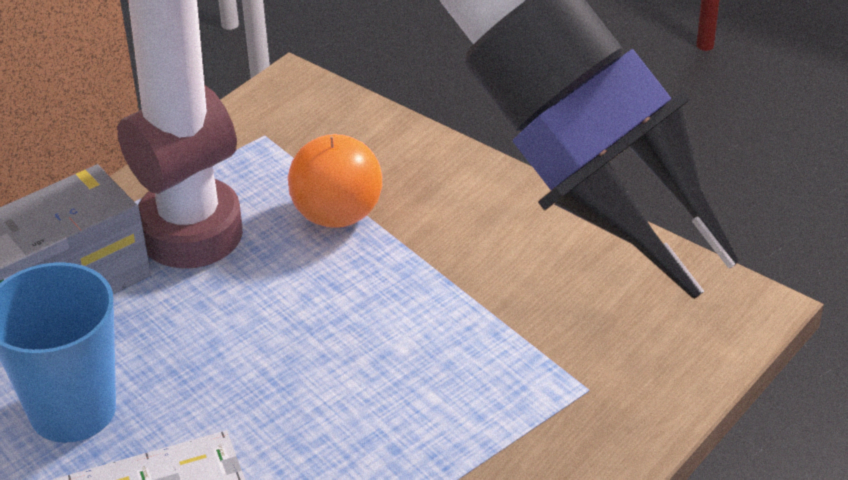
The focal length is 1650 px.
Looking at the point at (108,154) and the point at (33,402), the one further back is the point at (108,154).
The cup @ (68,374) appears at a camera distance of 113 cm.
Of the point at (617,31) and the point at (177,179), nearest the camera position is the point at (177,179).
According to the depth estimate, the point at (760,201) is 234 cm from the camera.
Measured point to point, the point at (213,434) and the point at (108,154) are 69 cm apart.
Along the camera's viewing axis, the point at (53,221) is 125 cm out.
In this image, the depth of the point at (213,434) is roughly 116 cm.
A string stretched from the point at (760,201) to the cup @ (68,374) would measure 142 cm.
